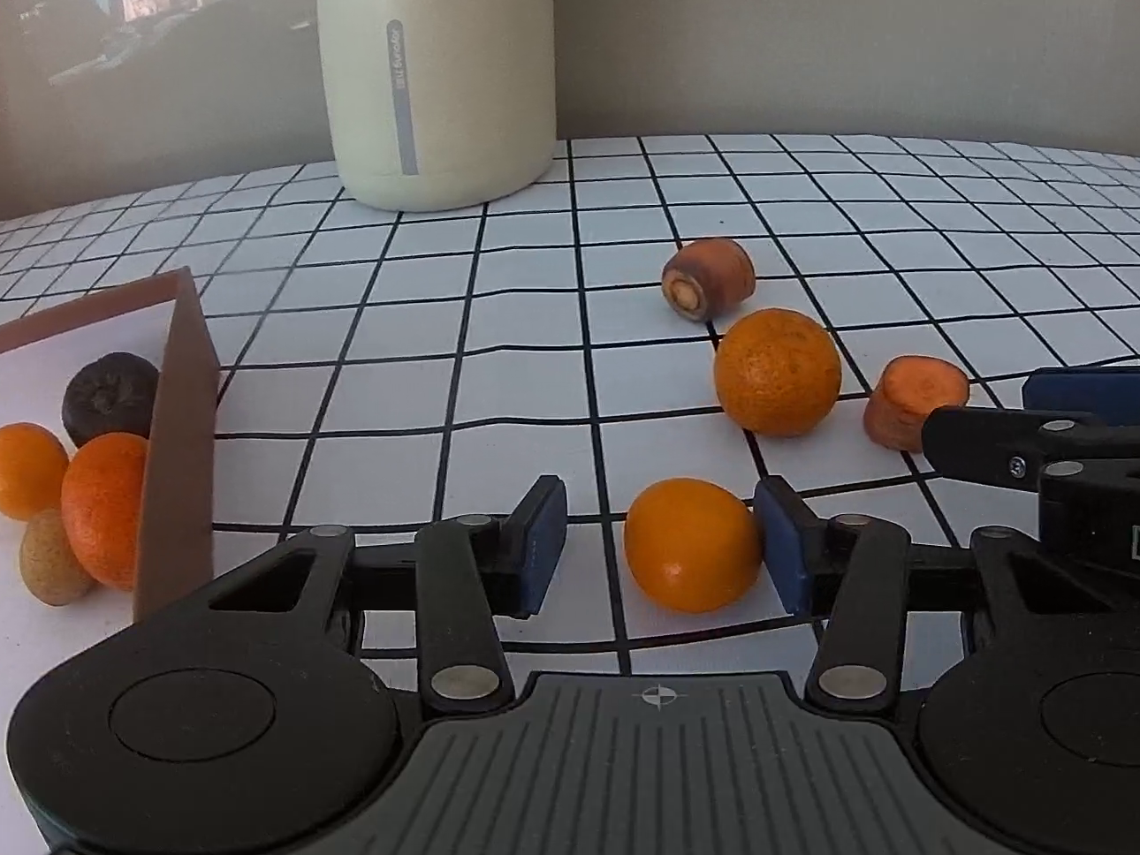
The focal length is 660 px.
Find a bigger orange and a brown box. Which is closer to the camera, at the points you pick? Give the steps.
Bigger orange: pixel (777, 372), depth ≈ 18.7 cm
Brown box: pixel (178, 430), depth ≈ 15.0 cm
Depths: 15.0 < 18.7
Answer: brown box
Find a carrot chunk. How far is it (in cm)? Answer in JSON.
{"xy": [915, 397], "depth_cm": 18.5}
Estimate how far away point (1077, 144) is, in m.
0.518
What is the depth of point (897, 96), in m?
0.477
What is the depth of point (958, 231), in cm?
33.4
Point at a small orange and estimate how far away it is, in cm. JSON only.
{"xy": [693, 543], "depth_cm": 13.3}
